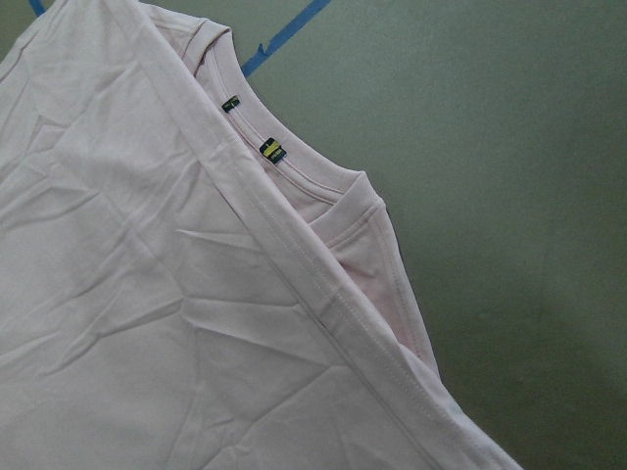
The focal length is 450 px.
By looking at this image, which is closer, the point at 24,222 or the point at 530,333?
the point at 530,333

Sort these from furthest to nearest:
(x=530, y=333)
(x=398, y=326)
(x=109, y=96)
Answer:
(x=109, y=96) → (x=398, y=326) → (x=530, y=333)

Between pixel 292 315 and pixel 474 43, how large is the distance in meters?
0.186

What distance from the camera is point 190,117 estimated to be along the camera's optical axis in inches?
12.41

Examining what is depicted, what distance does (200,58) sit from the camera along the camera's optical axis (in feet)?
1.058

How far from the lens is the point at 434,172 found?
25.0cm

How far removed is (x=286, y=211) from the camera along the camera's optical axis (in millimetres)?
273

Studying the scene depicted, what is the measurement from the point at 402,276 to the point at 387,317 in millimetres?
24

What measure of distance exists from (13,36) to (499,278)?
0.449 metres

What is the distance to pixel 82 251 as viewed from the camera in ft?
1.073

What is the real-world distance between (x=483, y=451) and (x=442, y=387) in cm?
3.4

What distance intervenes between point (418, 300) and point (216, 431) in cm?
14.0

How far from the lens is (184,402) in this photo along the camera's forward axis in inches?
10.80

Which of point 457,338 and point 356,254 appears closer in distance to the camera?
point 457,338

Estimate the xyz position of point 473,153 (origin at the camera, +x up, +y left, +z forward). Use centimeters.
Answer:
(4.3, -8.6, 24.4)

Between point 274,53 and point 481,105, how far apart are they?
0.455ft

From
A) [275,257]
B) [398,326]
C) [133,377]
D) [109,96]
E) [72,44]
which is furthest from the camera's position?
[72,44]

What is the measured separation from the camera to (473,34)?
257mm

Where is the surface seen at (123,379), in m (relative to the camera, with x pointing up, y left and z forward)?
(-0.095, 0.124, 0.293)

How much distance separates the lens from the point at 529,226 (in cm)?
22.8

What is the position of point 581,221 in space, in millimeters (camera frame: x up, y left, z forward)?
(6, -130, 220)

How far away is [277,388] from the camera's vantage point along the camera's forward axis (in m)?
0.256

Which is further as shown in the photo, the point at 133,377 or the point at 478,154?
the point at 133,377
